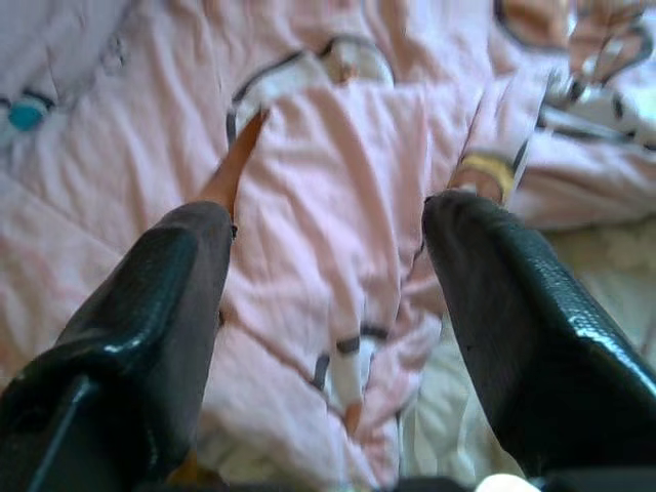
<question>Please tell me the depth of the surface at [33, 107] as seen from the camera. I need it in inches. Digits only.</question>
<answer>15.3</answer>
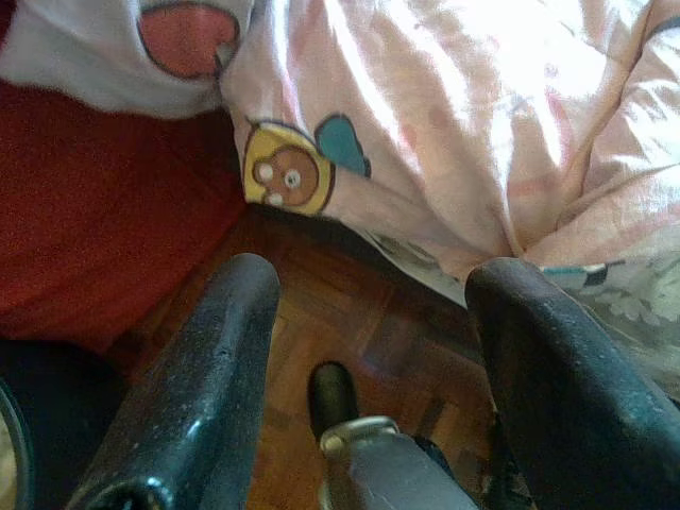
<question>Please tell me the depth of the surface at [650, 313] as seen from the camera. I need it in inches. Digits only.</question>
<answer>12.6</answer>
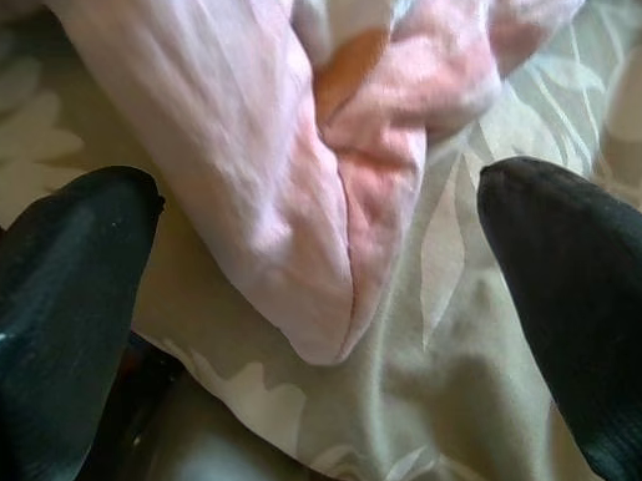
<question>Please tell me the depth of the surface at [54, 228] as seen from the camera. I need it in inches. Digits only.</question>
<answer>2.7</answer>
